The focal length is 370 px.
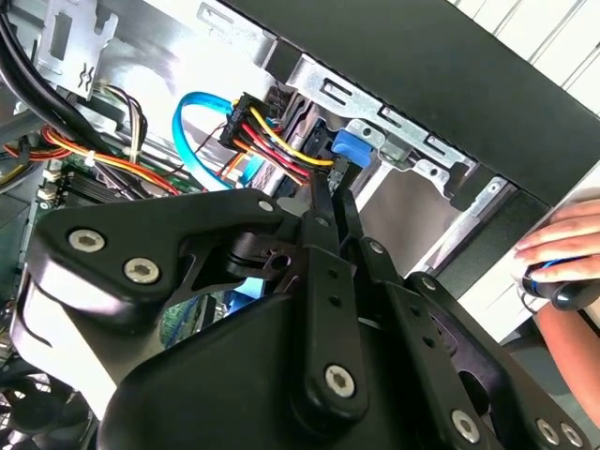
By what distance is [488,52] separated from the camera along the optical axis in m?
0.124

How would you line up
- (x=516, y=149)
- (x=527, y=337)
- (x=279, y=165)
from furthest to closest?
(x=527, y=337) → (x=279, y=165) → (x=516, y=149)

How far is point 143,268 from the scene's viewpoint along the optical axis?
7.2 centimetres

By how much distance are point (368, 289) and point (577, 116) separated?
0.104m

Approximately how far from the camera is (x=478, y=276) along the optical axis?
0.174m

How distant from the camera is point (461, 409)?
0.069 m

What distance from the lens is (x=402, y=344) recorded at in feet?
0.275

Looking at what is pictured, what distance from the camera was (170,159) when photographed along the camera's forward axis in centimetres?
32.4

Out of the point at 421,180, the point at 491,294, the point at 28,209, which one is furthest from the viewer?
the point at 491,294

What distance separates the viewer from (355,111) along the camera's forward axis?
0.138m

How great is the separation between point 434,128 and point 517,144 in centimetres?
3.4

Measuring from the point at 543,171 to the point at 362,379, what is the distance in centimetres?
12.6

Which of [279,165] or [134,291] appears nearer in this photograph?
[134,291]

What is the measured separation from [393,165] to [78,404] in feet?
1.242

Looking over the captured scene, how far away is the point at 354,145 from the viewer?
15.4 centimetres

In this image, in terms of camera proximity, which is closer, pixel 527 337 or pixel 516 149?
pixel 516 149

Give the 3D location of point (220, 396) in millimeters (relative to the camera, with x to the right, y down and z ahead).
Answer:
(-13, 28, 60)

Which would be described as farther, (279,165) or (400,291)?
(279,165)

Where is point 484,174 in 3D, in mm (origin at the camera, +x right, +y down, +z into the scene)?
(76, -20, 152)

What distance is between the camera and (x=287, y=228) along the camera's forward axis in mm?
117

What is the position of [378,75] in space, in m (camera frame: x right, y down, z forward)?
(0.027, -0.051, 0.127)

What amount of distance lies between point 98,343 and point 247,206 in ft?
0.177
